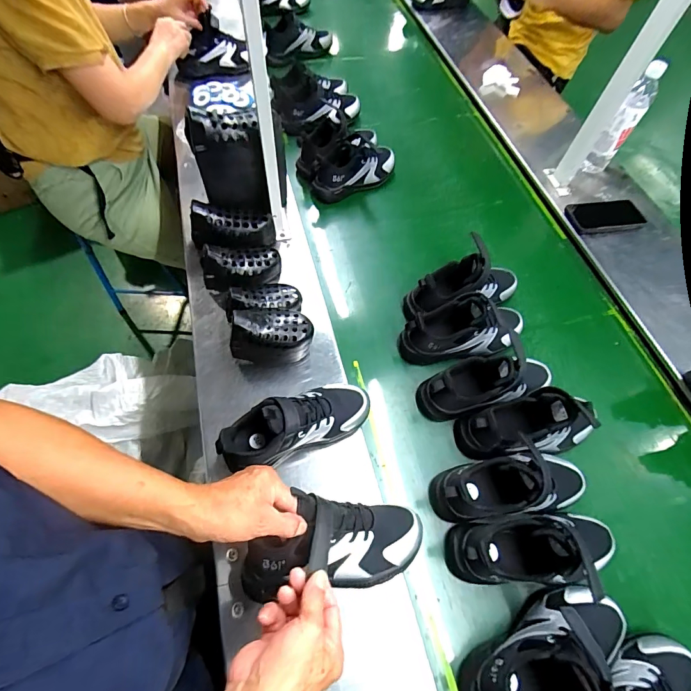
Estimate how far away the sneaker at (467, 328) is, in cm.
65.6
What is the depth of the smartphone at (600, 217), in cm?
83.0
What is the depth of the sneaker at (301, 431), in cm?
54.4
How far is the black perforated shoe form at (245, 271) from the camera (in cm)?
68.4
